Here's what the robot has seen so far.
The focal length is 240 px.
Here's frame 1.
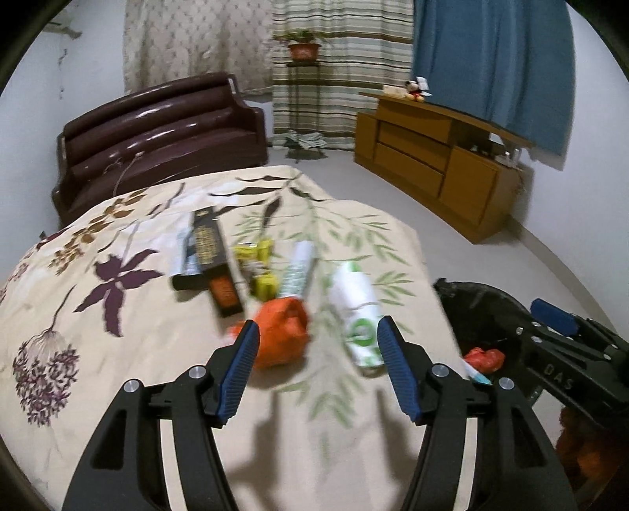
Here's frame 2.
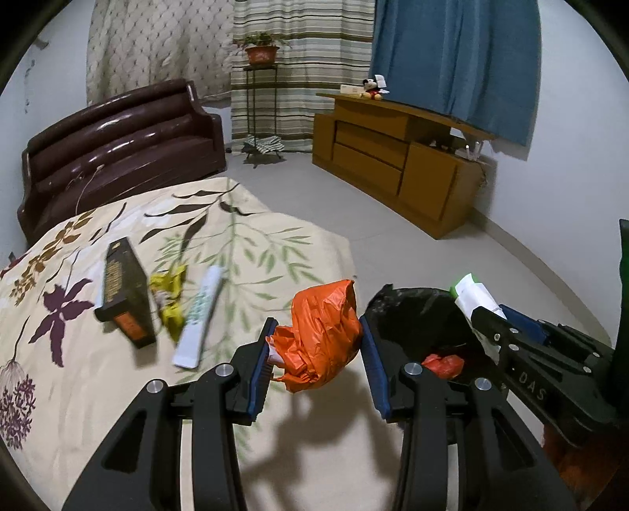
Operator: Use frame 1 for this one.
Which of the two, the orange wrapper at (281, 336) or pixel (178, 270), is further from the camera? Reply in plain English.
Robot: pixel (178, 270)
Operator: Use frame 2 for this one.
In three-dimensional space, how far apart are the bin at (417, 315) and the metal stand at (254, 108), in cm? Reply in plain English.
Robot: 229.4 centimeters or so.
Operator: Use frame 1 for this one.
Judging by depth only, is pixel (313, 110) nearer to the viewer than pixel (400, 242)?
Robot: no
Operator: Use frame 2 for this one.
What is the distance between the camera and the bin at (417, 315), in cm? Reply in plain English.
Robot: Maybe 36.3 centimeters.
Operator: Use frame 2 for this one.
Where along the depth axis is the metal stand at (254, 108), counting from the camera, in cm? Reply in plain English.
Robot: The metal stand at (254, 108) sits about 187.2 centimeters away.
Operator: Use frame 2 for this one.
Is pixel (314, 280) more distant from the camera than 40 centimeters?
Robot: no
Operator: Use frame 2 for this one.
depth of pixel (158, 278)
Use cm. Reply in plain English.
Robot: Close to 18.7 centimeters.
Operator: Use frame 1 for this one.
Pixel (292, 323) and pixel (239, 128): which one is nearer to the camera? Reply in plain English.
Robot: That's pixel (292, 323).
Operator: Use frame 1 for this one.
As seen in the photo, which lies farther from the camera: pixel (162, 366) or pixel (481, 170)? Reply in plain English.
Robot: Pixel (481, 170).
